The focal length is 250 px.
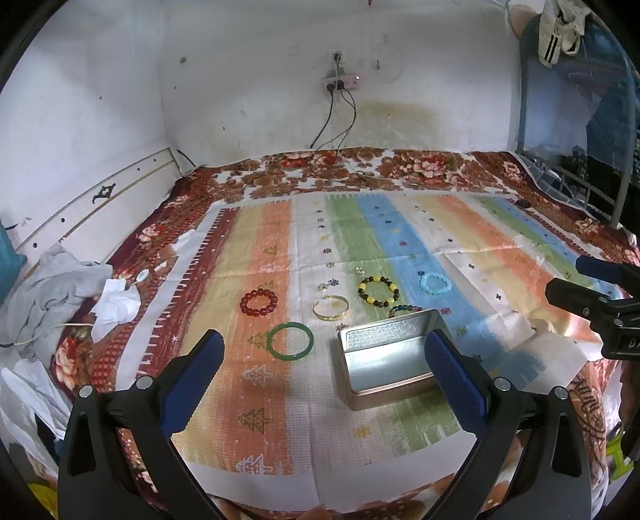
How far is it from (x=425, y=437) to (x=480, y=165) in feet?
4.466

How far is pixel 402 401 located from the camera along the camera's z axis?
0.276 meters

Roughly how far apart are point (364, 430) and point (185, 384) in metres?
0.262

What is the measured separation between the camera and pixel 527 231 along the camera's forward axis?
0.642 m

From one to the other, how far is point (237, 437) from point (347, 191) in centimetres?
86.0

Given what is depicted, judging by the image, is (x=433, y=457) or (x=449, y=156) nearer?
(x=433, y=457)

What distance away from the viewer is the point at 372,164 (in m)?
1.111

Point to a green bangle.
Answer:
(290, 341)

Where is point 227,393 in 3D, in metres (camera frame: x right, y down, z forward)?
(-0.136, 0.180, 0.289)

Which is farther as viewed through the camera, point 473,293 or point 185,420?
point 473,293

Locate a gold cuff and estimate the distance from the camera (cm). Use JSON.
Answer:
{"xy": [331, 308], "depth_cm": 43.3}

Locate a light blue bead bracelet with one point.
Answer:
[435,283]

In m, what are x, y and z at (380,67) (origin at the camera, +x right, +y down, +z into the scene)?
(0.288, -1.007, 0.940)

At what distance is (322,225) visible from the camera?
696 millimetres

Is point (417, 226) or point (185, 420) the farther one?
point (417, 226)

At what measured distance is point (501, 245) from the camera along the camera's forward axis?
0.579 meters

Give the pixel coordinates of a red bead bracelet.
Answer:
[259, 303]

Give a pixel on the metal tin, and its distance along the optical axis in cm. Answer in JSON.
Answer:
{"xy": [386, 360], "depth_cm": 32.9}

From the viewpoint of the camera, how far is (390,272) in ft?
1.677

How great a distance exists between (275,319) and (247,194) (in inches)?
26.80

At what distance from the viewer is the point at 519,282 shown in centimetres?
45.0

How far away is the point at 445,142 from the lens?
1177 millimetres
